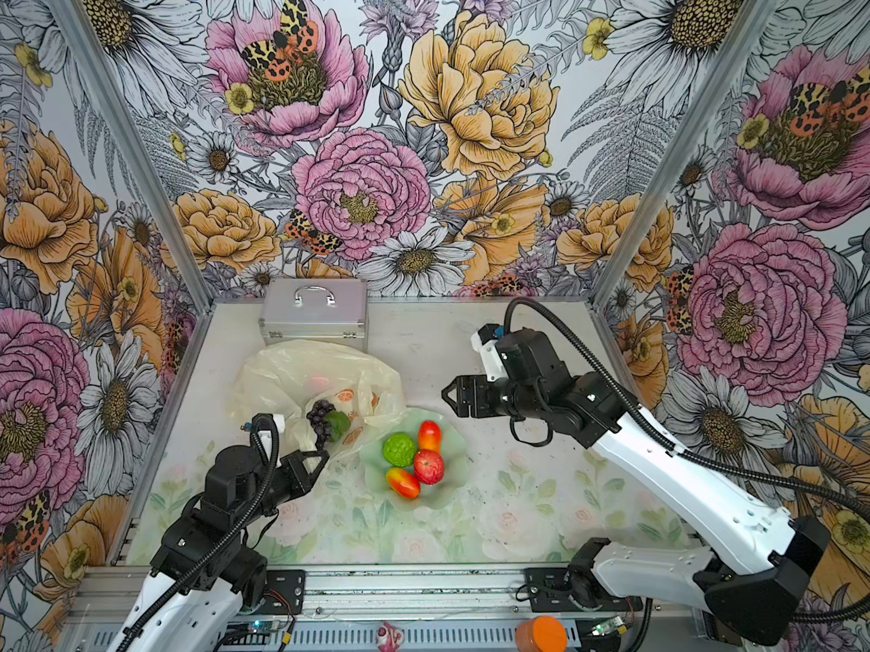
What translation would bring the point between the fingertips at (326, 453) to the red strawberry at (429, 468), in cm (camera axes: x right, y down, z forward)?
19.6, 5.8, 10.3
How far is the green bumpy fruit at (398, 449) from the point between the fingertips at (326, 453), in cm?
19.0
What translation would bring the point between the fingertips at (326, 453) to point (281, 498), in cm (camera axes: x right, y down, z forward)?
-5.4, 3.9, -10.5
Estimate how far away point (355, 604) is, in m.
0.743
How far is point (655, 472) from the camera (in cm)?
45.2
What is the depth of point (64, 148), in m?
0.737
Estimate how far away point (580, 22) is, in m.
0.772
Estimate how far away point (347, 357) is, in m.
0.950
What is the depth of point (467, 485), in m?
0.874
